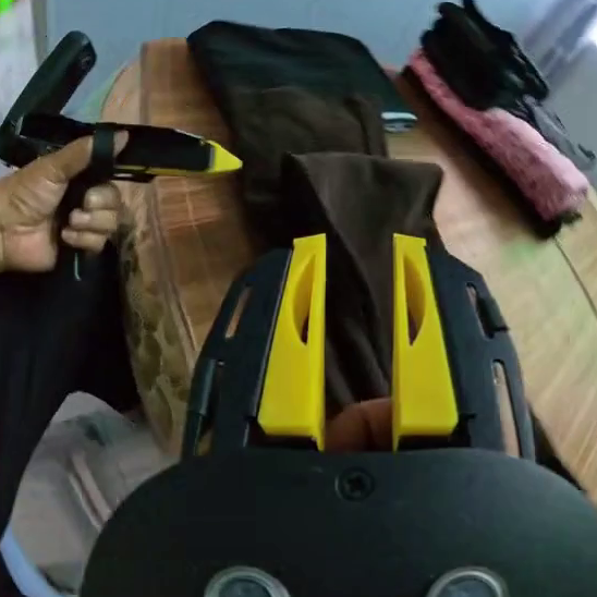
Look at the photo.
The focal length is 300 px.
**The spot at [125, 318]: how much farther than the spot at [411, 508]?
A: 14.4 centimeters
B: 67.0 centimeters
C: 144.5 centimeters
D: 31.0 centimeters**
D

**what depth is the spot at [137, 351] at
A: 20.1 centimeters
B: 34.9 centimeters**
B

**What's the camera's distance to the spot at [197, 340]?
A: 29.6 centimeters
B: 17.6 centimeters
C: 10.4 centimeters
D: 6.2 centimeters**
A

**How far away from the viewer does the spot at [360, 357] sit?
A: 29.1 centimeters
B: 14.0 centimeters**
A

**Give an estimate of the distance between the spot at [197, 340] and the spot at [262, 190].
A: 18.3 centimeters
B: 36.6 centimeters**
A

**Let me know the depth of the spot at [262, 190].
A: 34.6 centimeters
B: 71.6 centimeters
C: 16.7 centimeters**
A

